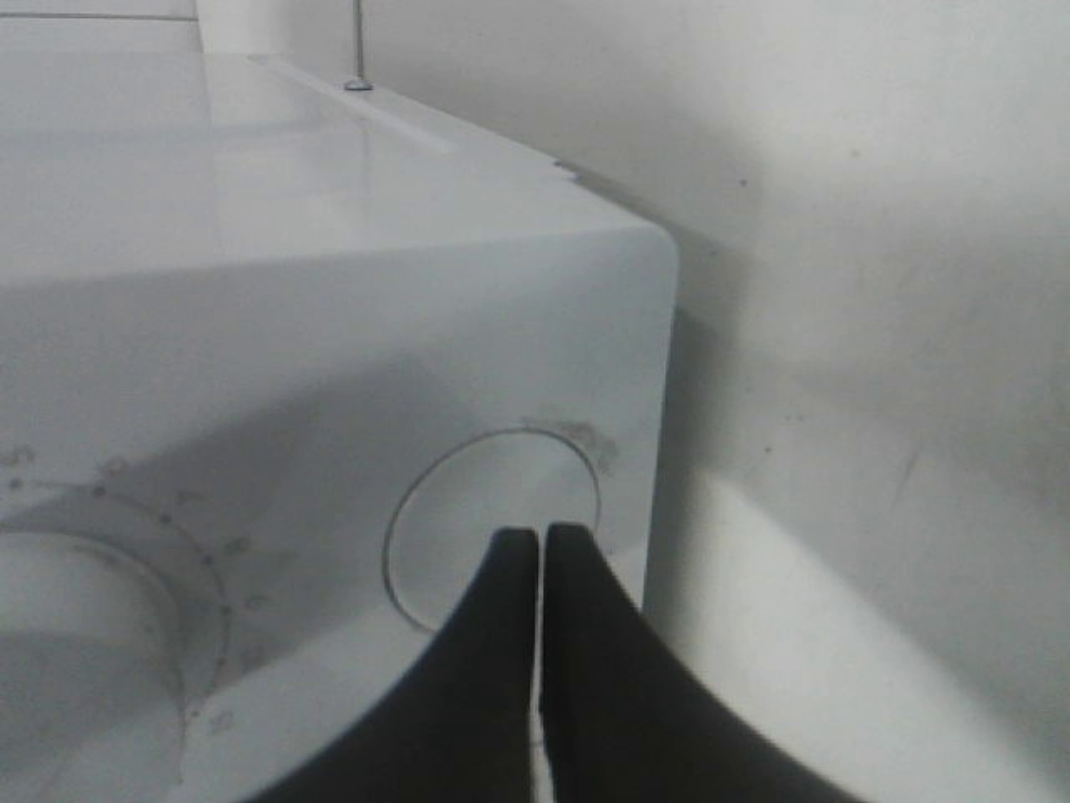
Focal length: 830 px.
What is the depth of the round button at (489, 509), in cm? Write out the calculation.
True size ≈ 3.7 cm
Endpoints: (383, 580), (579, 450)
Size in pixels = sqrt((579 - 383)^2 + (580 - 450)^2) = 235 px
Distance from the camera = focal length * true size / size in pixels = 830 * 3.7 / 235 = 13.1 cm
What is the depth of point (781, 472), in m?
0.135
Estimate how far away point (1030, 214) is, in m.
0.092
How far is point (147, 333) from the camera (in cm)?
10.1
